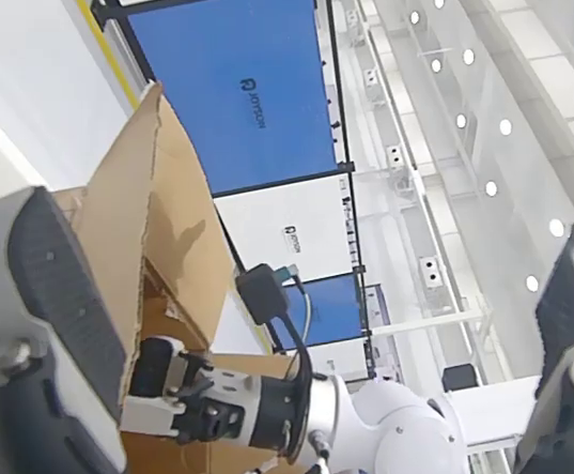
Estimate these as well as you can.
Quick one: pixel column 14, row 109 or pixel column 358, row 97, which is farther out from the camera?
pixel column 358, row 97
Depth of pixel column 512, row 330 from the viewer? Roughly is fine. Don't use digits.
twenty-two feet
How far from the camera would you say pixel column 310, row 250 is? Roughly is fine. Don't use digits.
fourteen feet
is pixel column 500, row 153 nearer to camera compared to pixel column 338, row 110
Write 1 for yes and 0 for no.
0
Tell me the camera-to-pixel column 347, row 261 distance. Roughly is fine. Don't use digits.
fourteen feet
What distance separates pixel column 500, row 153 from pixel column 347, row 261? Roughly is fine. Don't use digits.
thirteen feet
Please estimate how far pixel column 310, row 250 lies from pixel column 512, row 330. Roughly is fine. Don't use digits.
thirteen feet
